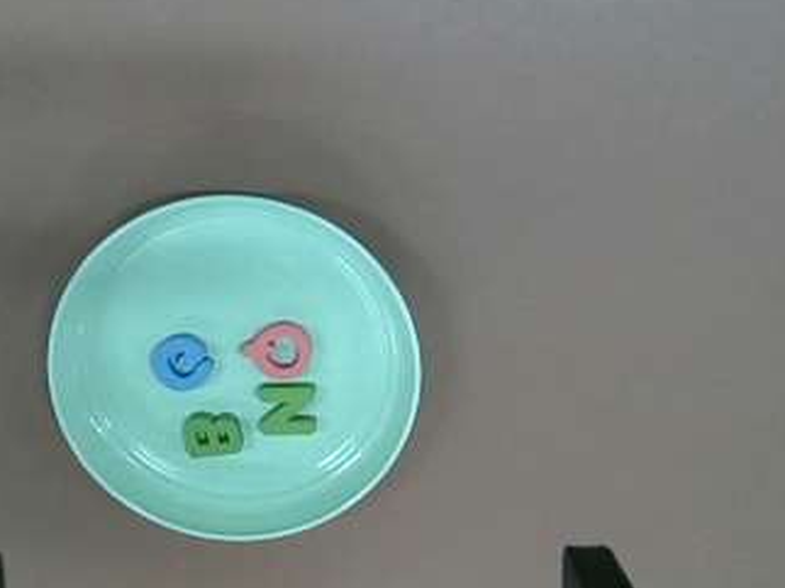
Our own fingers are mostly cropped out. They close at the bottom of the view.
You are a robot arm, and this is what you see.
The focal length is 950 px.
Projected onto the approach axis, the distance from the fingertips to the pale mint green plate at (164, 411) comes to 36 centimeters.
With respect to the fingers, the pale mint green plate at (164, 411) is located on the left.
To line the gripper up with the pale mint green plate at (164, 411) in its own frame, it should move 9 centimeters to the left and 9 centimeters down.
